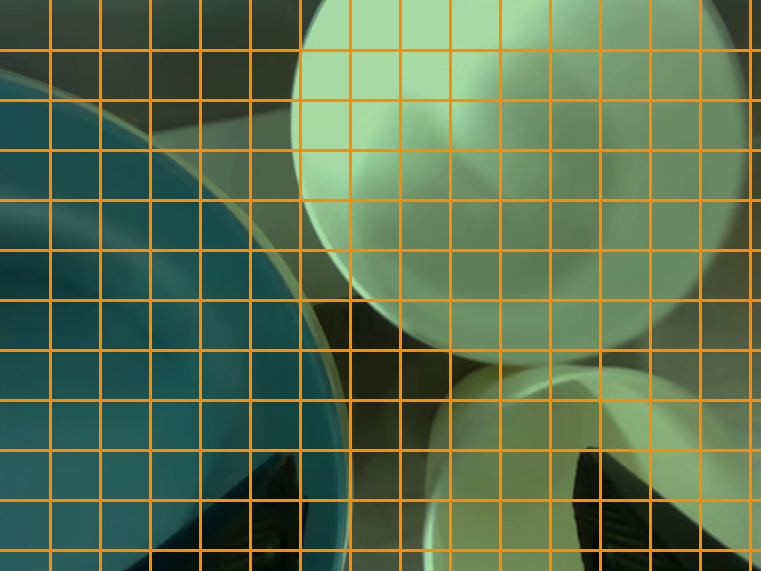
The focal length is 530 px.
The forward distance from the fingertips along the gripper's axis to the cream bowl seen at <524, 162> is 115 mm.
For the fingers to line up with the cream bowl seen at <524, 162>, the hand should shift 29 mm to the right.
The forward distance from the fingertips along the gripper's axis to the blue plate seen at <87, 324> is 69 mm.
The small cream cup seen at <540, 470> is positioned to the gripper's right.
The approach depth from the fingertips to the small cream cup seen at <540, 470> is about 78 mm.
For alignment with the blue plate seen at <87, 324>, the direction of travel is left.
